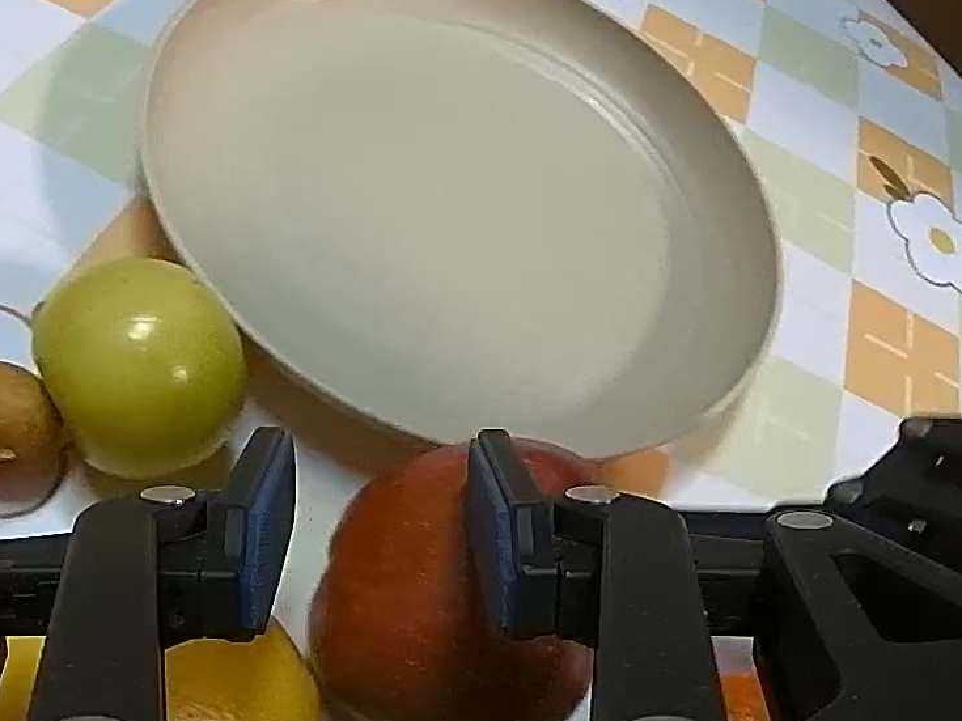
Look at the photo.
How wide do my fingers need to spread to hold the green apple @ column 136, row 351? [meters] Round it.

Approx. 0.04 m.

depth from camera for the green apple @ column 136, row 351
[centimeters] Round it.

Approx. 19 cm.

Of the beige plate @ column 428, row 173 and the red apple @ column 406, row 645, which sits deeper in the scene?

The beige plate.

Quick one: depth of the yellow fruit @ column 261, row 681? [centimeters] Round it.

Approx. 15 cm.

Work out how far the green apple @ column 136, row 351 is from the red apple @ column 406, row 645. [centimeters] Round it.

Approx. 8 cm.

